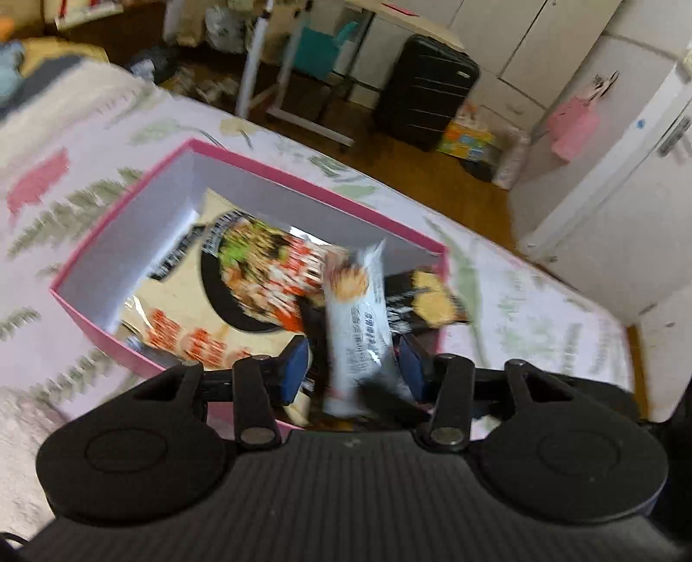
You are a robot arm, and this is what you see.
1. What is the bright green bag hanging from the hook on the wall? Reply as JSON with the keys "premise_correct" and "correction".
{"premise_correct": false, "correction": "The item hanging from the hook is pink, not bright green."}
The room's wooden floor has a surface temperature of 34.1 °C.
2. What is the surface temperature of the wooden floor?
34.1 °C
3. Between the white snack bar located at (358, 328) and the spot at (444, 324), how much farther out is the latter?
7 cm
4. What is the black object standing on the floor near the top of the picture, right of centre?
A suitcase
5. From the viewpoint of this shot, is the pink box located at (302, 182) under 60 cm away? Yes or no?
yes
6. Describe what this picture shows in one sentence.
A black gripper holds a pale packet over an open box containing other food packages, set on a leaf-patterned bedspread in a cluttered room.
